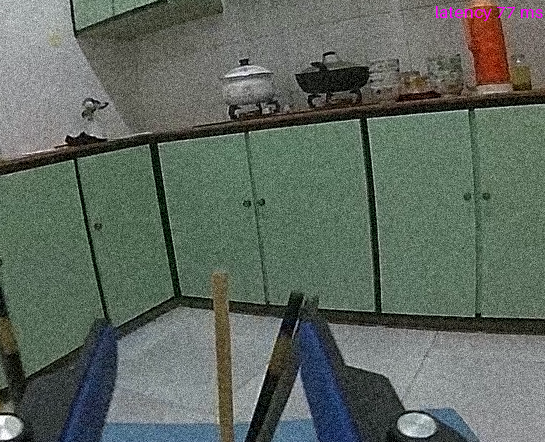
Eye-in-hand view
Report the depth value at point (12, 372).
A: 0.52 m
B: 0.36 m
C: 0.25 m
C
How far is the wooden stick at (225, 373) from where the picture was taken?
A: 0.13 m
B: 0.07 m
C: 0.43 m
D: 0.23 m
D
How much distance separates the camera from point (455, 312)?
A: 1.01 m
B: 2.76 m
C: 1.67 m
C
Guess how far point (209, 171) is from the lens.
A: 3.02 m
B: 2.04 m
B
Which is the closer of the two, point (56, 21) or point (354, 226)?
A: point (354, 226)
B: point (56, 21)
A
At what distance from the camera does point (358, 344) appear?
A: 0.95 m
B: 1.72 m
B
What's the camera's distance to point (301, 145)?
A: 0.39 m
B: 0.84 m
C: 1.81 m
C
